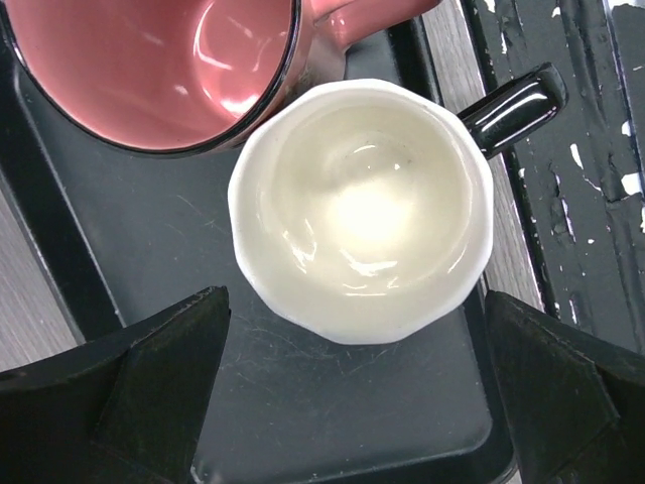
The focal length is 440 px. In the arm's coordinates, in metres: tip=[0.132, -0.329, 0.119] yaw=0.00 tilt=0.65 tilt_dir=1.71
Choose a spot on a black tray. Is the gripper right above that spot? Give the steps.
Black tray: pixel (332, 412)
Where the gripper would land: (355, 297)
Gap right in the image ~ -0.028 m
Gap up in the image ~ -0.122 m
Image right, in the arm's axes = (cos(yaw), sin(yaw)) = (cos(0.00), sin(0.00)) = (1.000, 0.000)
Image up, in the arm's axes = (-sin(yaw), cos(yaw)) = (0.000, 1.000)
Move = gap right * image right + gap up * image up = -0.028 * (1.000, 0.000) + (-0.122) * (0.000, 1.000) = (-0.028, -0.122) m
New position = tip + move = (0.132, -0.329) + (-0.028, -0.122) = (0.104, -0.451) m
Length of the move = sqrt((-0.028)**2 + (-0.122)**2) = 0.125 m
Lined up (within 0.02 m)? 0.125 >= 0.02, so no
